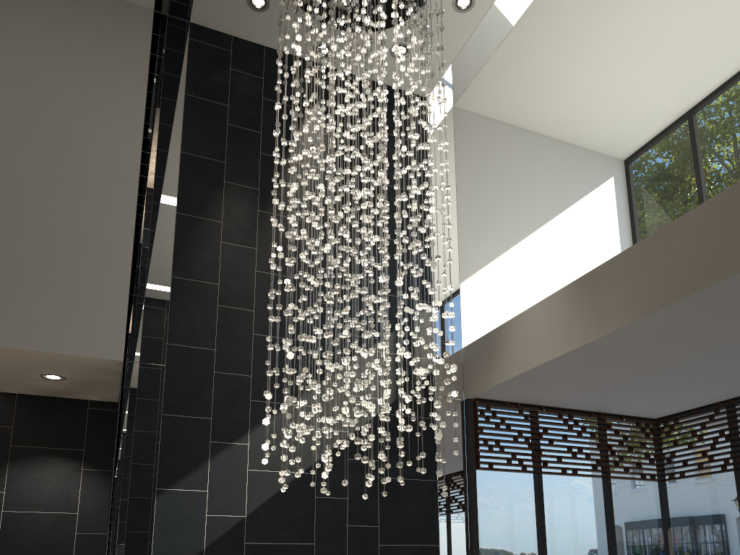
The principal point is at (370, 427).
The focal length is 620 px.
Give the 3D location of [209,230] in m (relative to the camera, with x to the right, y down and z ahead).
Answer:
(-1.31, -1.61, 5.10)

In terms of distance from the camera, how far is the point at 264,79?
5599 mm

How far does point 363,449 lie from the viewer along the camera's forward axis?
3.52m

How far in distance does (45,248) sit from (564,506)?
4.90 metres

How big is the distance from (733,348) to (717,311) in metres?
0.82

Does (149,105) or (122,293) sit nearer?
(122,293)

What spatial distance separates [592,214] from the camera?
22.7 ft

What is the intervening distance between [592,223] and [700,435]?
259 cm

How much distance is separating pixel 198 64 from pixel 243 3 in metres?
0.62

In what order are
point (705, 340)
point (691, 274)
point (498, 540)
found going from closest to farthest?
point (691, 274) < point (705, 340) < point (498, 540)

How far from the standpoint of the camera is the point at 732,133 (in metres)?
6.03

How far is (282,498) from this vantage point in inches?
192

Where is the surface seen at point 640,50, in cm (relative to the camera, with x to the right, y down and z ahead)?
(250, -347, 575)

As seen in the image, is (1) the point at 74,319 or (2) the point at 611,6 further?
(2) the point at 611,6

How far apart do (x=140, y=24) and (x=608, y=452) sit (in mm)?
5716

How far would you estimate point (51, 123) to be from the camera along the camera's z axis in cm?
478

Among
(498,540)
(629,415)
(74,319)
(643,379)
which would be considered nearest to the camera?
(74,319)

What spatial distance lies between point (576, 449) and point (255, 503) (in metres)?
3.23

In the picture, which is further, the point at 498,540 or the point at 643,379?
the point at 498,540

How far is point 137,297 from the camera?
4764 millimetres

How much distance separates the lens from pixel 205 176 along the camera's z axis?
5186mm

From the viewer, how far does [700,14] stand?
5363mm

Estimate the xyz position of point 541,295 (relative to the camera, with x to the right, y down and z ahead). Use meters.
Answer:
(1.76, -1.35, 6.37)
